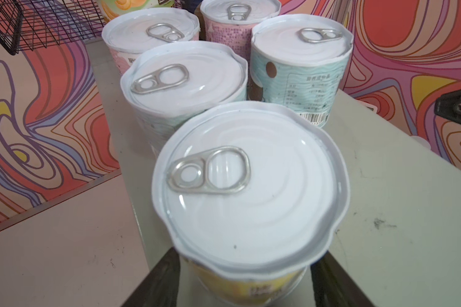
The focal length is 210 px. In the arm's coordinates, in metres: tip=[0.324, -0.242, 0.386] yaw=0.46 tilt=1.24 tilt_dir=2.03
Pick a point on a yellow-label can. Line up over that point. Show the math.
Yellow-label can: pixel (251, 190)
Spot straight below the gripper: (242, 261)
Offset right in the image ≈ 0.004 m
Offset up in the image ≈ 0.013 m
Image right, in the arm's axes = (cos(yaw), sin(yaw)) = (cos(0.46), sin(0.46)) = (0.896, 0.444)
Image up, in the arm's axes = (-sin(yaw), cos(yaw)) = (-0.444, 0.896)
Move = offset right × image right + offset up × image up = 0.004 × (0.896, 0.444) + 0.013 × (-0.444, 0.896) = (-0.002, 0.013) m
New position = tip + move = (0.324, -0.242) + (-0.002, 0.013) = (0.322, -0.229) m
Distance to move = √((-0.002)² + 0.013²) = 0.013 m
Lined up before the move (within 0.02 m)? 0.013 < 0.02, so yes
